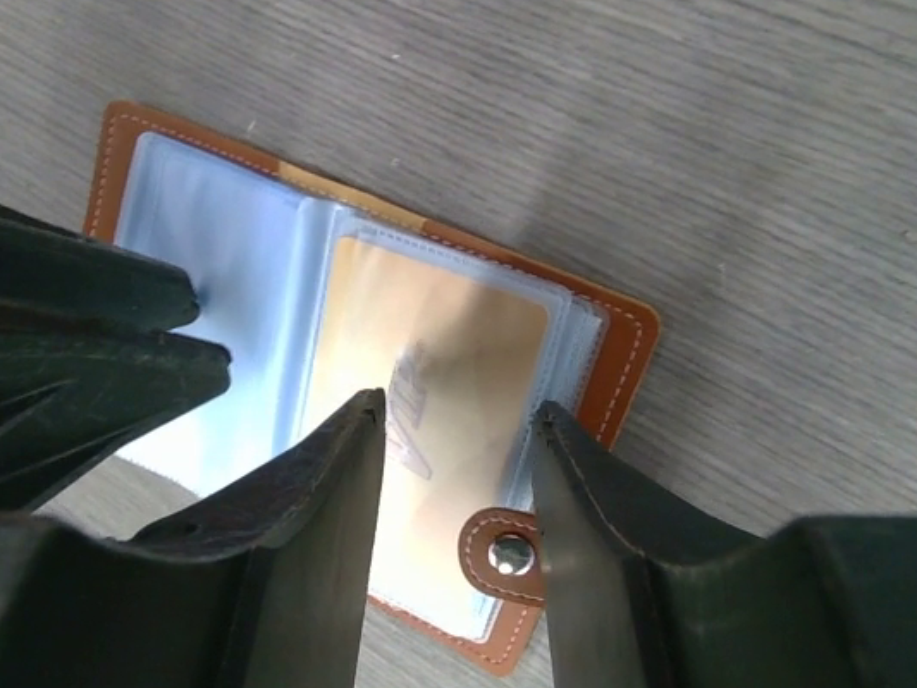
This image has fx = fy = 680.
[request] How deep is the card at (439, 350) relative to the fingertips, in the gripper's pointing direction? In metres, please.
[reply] 0.016 metres
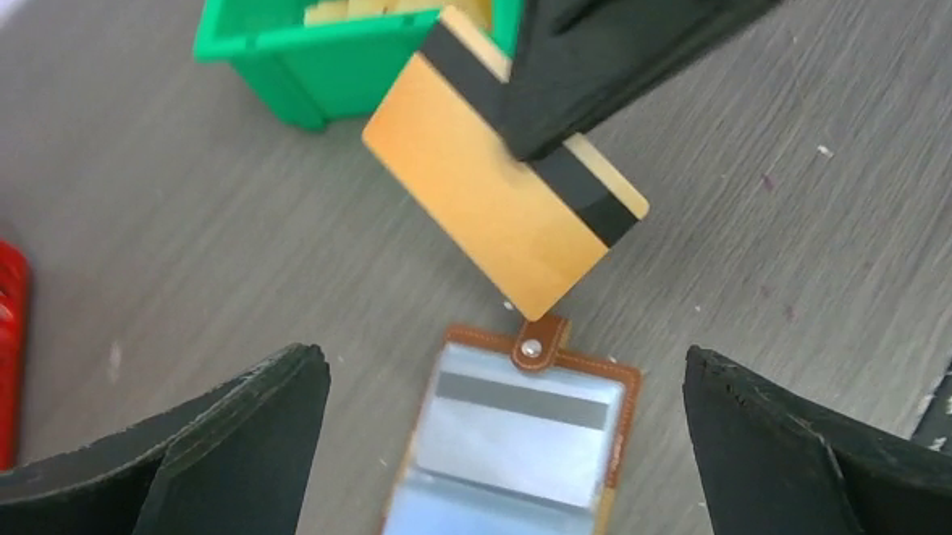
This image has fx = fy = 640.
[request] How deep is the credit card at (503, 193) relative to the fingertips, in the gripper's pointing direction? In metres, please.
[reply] 0.062 metres
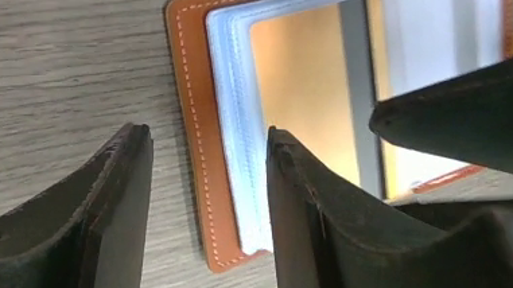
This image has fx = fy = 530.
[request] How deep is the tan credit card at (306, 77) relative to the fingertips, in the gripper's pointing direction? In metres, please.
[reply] 0.041 metres
